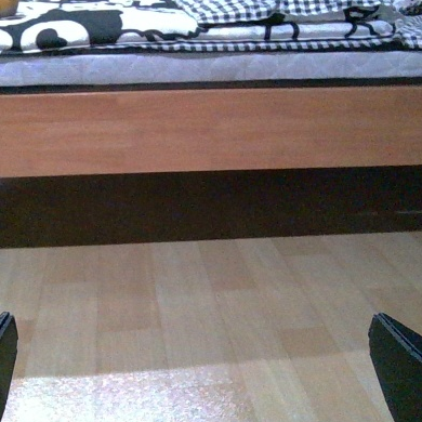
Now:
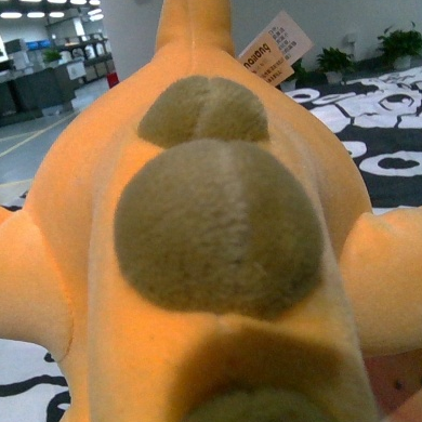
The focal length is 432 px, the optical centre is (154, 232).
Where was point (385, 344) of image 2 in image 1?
moved
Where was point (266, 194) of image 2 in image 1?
moved
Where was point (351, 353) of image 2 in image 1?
moved
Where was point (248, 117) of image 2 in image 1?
moved
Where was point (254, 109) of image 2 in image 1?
moved
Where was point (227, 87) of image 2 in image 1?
moved
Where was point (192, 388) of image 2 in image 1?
moved
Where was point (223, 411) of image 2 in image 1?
on the gripper
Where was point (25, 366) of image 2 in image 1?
out of view
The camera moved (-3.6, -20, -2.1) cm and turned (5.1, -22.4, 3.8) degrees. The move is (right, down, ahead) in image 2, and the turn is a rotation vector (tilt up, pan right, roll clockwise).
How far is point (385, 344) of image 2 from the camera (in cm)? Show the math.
Same point in image 1: it moved, so can't triangulate
Estimated depth ≈ 11.4 cm
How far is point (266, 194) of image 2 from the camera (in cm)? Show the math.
Same point in image 1: it moved, so can't triangulate
Estimated depth ≈ 5.3 cm
